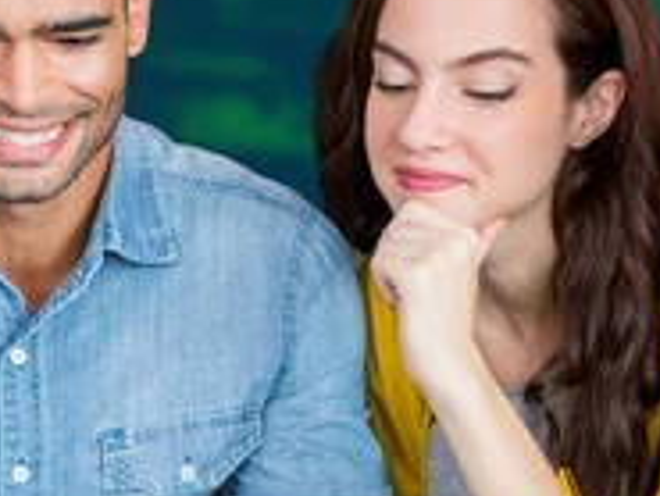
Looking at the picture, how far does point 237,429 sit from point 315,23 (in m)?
1.45

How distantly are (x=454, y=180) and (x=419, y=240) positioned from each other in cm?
8

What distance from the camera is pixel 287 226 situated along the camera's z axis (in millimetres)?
2653

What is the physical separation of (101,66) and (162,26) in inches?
56.6

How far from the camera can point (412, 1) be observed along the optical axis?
2510 mm

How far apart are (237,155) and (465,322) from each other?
1.62 metres

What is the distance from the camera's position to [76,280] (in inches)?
102

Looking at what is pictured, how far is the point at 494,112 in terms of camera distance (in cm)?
249

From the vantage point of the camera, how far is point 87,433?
8.48 ft

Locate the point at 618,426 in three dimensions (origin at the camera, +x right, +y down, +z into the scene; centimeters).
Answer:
(31, 19, 254)

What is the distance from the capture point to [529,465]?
2.38m

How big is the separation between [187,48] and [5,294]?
1388 mm

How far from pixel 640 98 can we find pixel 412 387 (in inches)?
16.0

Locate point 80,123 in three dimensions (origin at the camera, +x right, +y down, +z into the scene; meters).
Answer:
(-0.26, -0.13, 2.48)

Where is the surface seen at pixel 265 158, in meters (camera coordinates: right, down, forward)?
(-0.11, -0.15, 4.00)

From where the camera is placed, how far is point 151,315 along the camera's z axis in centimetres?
262

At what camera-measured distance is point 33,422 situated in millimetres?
2569

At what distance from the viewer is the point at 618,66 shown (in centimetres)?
260
